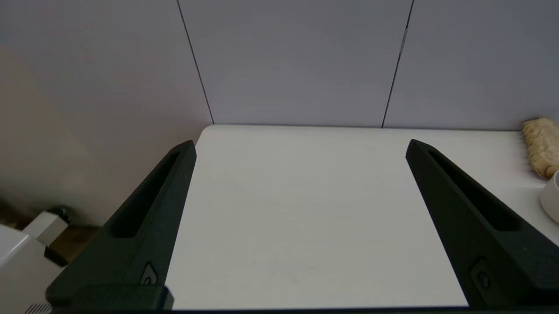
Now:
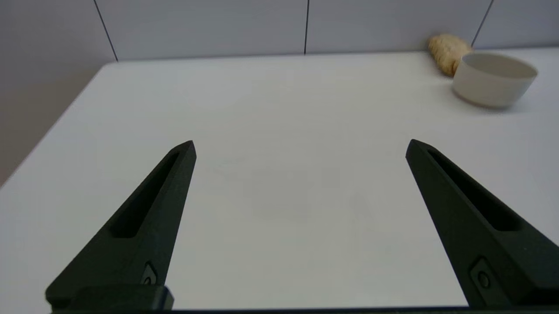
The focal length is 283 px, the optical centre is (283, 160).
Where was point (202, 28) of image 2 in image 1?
[289, 102]
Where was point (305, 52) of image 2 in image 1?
[382, 126]
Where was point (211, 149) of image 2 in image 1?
[289, 248]
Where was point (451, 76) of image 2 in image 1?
[544, 180]
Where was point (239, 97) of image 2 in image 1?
[316, 183]
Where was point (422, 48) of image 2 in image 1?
[514, 128]
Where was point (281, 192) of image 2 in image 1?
hidden
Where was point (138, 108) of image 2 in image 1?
[232, 187]
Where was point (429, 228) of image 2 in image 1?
out of view
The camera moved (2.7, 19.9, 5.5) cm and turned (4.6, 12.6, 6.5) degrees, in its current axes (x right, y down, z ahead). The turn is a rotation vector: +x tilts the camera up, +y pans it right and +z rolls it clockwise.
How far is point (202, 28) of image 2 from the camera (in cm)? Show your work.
In image 1: (289, 102)
Lens distortion: small
With the camera's turn undone = (289, 102) rotated by (-4.6, -12.6, -6.5) degrees = (221, 128)
Disparity in y = 128 - 28 = 100 px
Pixels from centre = 128 - 160 = -32 px
Depth = (focal length * move down - pixels from centre * move ahead) / disparity = (283 * 19.9 - (-32) * 5.5) / 100 = (5631.7 - (-176)) / 100 = 5807.7 / 100 = 58.1 cm
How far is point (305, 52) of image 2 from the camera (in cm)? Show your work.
In image 1: (382, 126)
Lens distortion: small
With the camera's turn undone = (382, 126) rotated by (-4.6, -12.6, -6.5) degrees = (313, 143)
Disparity in y = 143 - 52 = 91 px
Pixels from centre = 143 - 160 = -17 px
Depth = (focal length * move down - pixels from centre * move ahead) / disparity = (283 * 19.9 - (-17) * 5.5) / 91 = (5631.7 - (-93.5)) / 91 = 5725.2 / 91 = 62.9 cm
